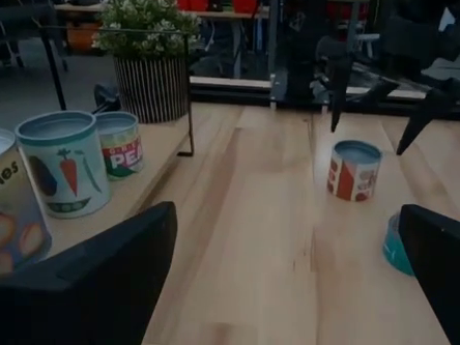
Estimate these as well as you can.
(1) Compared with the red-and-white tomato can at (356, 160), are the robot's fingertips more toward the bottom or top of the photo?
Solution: bottom
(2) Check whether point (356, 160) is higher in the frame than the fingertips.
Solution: yes
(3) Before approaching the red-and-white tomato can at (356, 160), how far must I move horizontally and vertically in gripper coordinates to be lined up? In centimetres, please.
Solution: right by 10.6, then down by 8.6
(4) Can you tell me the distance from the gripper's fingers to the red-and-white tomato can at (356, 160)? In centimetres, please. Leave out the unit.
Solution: 33.8
